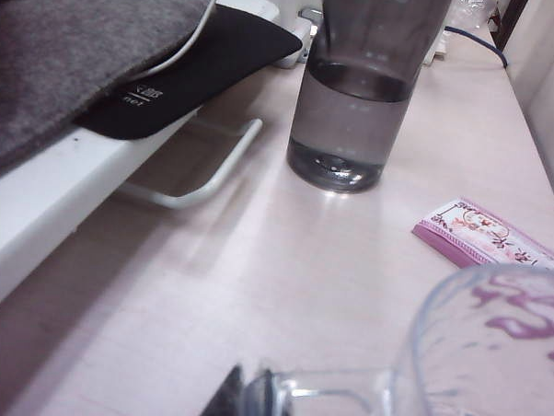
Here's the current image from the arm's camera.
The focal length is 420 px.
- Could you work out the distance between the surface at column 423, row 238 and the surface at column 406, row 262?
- approx. 2.6 cm
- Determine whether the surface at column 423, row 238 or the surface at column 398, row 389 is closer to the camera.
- the surface at column 398, row 389
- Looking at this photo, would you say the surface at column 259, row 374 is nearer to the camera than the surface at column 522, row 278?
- yes
